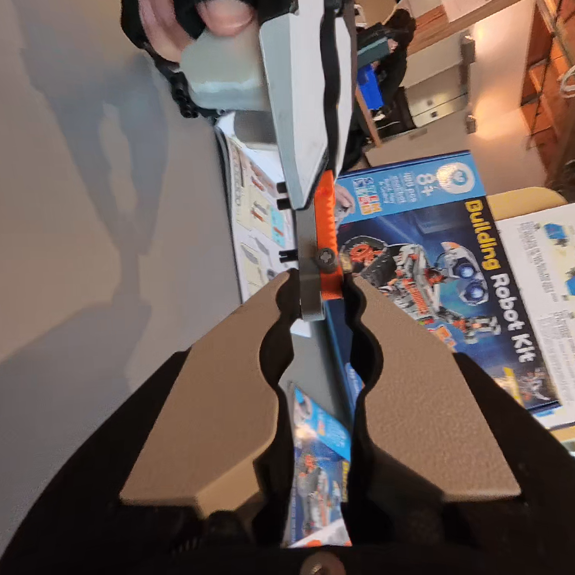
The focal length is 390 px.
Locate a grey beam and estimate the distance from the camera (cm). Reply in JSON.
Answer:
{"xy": [309, 286], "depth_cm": 14.4}

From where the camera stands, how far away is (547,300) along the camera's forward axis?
0.482 metres

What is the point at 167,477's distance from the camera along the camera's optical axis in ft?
0.222

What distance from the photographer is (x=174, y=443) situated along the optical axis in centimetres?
7.4

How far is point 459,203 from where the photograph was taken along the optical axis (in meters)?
0.452

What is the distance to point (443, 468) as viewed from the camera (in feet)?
0.208

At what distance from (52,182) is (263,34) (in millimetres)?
119

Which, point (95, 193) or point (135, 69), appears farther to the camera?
point (135, 69)

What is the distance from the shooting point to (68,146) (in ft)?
0.693

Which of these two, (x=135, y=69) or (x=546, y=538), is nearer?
(x=546, y=538)

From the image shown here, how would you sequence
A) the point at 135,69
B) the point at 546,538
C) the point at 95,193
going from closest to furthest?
1. the point at 546,538
2. the point at 95,193
3. the point at 135,69

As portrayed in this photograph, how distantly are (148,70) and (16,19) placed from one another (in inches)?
3.97

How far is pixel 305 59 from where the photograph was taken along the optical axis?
14.8 centimetres

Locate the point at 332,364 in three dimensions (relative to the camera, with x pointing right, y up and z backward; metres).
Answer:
(0.057, -0.093, -0.452)

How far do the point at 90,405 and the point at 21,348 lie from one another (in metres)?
0.035

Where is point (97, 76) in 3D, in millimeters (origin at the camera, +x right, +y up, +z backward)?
(-109, 123, -250)

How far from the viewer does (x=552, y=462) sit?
0.062m

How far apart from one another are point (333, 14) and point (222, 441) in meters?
0.191
